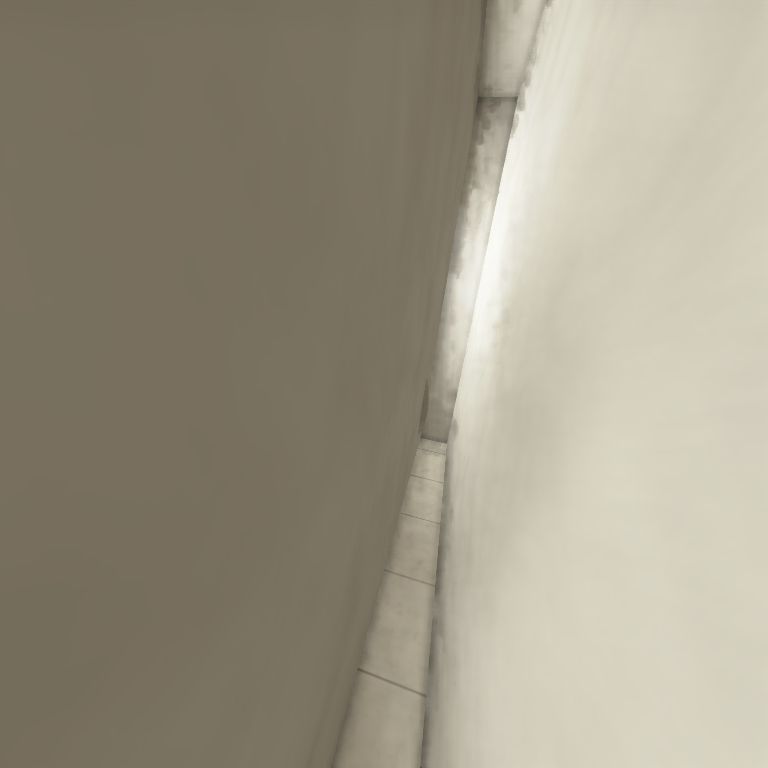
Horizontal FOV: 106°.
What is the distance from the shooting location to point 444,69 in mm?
593

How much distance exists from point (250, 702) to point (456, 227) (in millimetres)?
2455

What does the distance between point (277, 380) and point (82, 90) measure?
14.6 centimetres

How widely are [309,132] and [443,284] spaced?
1.838 m

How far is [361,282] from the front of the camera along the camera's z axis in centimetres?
33.5

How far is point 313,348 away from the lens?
0.809 feet

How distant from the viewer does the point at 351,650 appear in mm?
800

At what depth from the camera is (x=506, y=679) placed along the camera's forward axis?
0.341m

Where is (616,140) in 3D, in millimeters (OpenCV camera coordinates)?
(256, -268, 314)

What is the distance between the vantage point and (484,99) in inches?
73.70

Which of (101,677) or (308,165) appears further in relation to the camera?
(308,165)

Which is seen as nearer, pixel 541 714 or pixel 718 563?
pixel 718 563

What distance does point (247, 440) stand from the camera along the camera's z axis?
0.181 metres

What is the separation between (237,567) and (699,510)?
0.894ft

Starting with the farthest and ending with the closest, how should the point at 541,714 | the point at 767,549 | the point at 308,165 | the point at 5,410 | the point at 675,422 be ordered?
the point at 541,714 > the point at 308,165 > the point at 675,422 > the point at 767,549 > the point at 5,410

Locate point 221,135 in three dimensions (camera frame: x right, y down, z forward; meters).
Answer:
(-0.071, -0.109, 0.125)

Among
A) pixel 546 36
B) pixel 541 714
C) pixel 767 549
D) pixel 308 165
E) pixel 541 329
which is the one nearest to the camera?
pixel 767 549

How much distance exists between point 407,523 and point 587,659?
1.616 metres

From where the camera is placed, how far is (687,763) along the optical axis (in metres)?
0.128

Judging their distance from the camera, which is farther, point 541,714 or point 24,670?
point 541,714

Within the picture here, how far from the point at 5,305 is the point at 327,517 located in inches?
13.97

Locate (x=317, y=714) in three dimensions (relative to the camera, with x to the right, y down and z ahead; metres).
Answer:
(-0.122, 0.607, 0.523)

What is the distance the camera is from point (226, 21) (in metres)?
0.118
